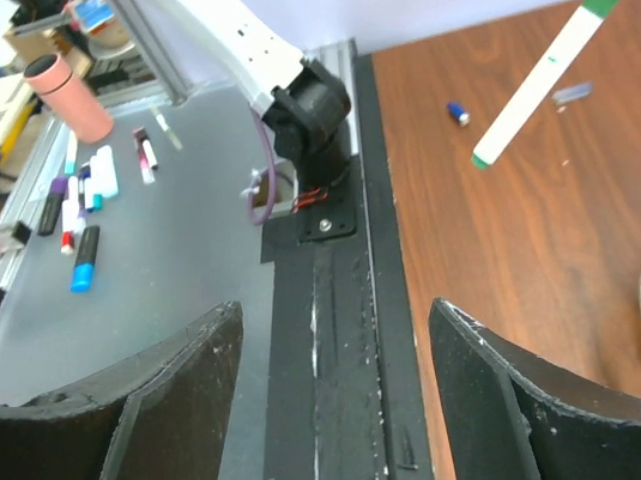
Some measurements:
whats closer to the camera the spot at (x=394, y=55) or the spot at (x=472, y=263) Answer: The spot at (x=472, y=263)
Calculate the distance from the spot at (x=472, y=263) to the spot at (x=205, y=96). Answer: 53.9 centimeters
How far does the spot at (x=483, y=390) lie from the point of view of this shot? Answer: 9.3 centimeters
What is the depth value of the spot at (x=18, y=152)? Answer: 190.3 centimeters
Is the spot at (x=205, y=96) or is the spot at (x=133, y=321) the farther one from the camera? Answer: The spot at (x=205, y=96)
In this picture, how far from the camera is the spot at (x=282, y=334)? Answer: 49.0 centimeters
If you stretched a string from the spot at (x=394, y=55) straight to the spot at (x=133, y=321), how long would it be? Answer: 53.0 centimeters
